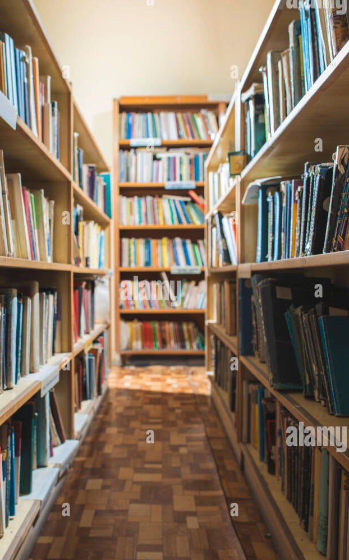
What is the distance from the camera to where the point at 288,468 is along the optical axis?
1.42m

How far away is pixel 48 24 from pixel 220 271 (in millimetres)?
2038

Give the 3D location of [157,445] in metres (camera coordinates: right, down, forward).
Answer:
(-0.09, 0.83, 2.33)

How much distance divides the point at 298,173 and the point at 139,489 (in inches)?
54.8

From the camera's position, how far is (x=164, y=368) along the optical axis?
4414 millimetres

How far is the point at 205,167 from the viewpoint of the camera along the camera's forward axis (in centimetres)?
406

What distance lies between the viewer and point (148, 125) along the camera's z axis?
455 cm

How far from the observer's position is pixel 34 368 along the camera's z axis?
1.68 metres

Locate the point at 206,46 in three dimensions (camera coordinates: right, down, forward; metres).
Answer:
(0.23, -1.69, 3.64)

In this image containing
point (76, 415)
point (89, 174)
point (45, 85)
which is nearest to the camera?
point (45, 85)

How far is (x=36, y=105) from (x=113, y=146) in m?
2.75

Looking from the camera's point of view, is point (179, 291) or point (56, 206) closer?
point (56, 206)

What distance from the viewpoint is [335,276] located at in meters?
1.76

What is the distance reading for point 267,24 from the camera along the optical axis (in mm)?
1577

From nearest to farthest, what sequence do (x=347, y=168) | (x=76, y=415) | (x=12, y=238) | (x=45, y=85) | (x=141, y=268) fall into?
(x=347, y=168)
(x=12, y=238)
(x=45, y=85)
(x=76, y=415)
(x=141, y=268)

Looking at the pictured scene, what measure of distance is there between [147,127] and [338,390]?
151 inches

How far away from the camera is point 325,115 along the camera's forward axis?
127 cm

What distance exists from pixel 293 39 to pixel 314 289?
0.74m

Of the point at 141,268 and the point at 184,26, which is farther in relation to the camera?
the point at 141,268

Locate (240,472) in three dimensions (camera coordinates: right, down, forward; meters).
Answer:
(0.28, 0.82, 1.99)

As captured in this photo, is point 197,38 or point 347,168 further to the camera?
point 197,38

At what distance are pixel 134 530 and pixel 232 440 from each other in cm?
85

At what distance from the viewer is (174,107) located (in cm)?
470
